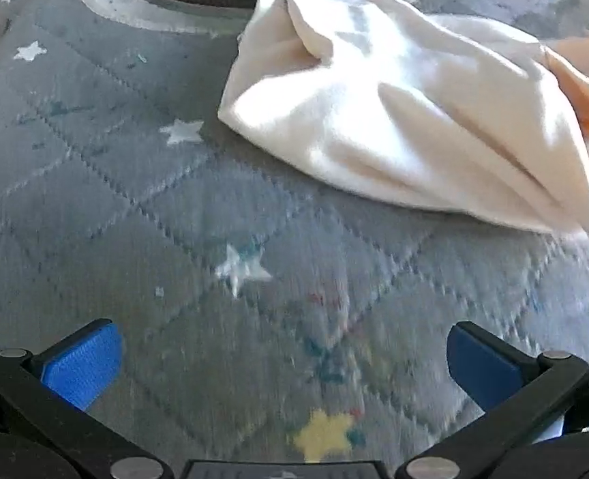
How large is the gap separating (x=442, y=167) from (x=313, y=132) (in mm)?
59

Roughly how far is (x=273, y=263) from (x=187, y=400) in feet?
0.220

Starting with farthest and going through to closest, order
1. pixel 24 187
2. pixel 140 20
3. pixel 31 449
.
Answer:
pixel 140 20
pixel 24 187
pixel 31 449

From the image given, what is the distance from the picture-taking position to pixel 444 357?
0.186 meters

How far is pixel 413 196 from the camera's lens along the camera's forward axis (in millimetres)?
222

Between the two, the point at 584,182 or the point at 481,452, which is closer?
the point at 481,452

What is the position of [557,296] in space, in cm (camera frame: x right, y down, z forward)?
(11.7, 2.7, 20.4)

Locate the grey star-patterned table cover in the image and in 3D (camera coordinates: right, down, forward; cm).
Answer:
(63,159), at (-11.9, -4.0, 23.9)

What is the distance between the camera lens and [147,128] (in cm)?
25.4

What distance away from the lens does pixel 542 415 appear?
0.244ft

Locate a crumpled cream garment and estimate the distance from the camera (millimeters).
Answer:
(418, 104), 224 millimeters

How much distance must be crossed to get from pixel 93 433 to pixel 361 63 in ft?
0.708

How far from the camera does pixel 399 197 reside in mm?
224

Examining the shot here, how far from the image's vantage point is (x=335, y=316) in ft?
0.642

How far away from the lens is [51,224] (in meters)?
0.213

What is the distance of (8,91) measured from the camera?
0.272 meters

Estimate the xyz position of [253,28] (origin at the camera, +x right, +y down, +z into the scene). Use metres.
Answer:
(-0.025, -0.130, 0.294)

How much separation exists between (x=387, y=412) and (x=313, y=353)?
0.116ft

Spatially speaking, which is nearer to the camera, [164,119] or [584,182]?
[584,182]
